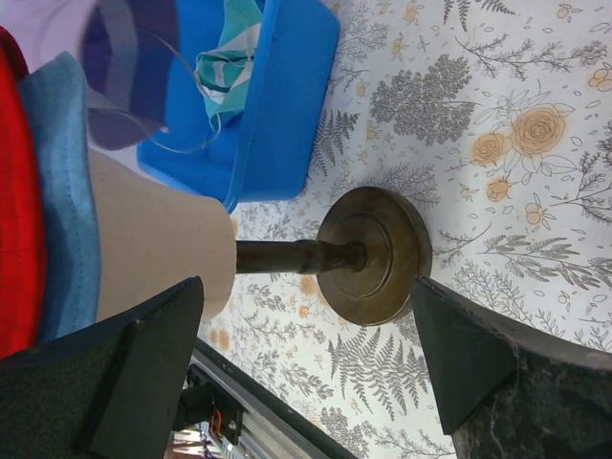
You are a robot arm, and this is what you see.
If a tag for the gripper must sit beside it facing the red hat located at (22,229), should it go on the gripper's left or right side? Left
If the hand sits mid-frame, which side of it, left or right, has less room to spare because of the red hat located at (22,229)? Left
